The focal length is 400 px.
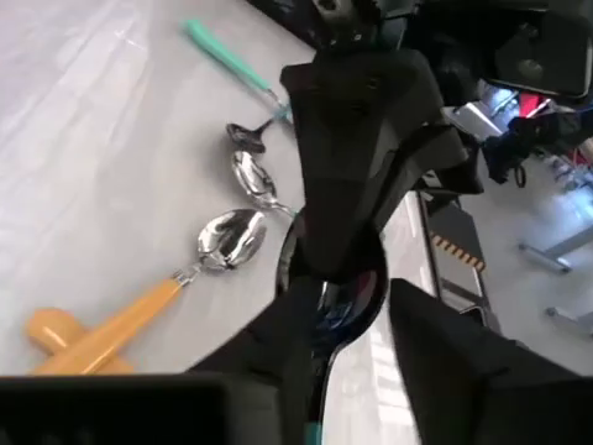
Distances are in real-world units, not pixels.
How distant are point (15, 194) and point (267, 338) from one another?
23.6 centimetres

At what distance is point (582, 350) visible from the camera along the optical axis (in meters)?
2.599

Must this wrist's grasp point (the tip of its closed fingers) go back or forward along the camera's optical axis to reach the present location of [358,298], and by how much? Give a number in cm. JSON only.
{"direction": "forward", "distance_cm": 2.1}

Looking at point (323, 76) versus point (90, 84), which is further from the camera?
point (90, 84)

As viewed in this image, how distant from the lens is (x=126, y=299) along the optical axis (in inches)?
9.55

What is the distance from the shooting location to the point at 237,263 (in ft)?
0.961

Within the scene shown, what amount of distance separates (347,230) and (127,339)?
0.148m

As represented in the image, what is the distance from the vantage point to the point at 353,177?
13.8 cm

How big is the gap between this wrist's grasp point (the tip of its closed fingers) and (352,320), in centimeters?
1.8

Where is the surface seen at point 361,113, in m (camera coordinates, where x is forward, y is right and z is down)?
(0.140, 0.023, -0.038)

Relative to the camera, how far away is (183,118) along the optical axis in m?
0.358

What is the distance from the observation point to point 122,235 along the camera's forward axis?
265 millimetres

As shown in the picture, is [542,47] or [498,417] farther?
[542,47]

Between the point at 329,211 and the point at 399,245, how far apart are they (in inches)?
12.72

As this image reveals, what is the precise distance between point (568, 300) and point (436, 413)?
11.643ft

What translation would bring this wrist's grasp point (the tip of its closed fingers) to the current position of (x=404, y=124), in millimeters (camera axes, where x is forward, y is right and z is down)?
(32, 23, -55)

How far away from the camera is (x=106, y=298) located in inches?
9.32

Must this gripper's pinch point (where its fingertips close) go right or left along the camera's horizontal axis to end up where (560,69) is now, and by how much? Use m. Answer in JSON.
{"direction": "right", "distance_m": 0.084}

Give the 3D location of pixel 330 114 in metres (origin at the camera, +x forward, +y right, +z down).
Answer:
(0.145, 0.012, -0.039)

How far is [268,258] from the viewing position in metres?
0.324

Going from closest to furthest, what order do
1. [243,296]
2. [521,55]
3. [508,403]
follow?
[508,403]
[521,55]
[243,296]

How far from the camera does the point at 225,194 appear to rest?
337 mm

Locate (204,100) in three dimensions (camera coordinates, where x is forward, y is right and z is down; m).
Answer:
(0.388, -0.088, -0.117)

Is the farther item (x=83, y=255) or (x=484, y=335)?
(x=83, y=255)

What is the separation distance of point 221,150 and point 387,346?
0.748ft

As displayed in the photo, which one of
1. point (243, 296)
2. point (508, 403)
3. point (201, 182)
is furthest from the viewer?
point (201, 182)

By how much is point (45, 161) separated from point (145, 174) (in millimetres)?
63
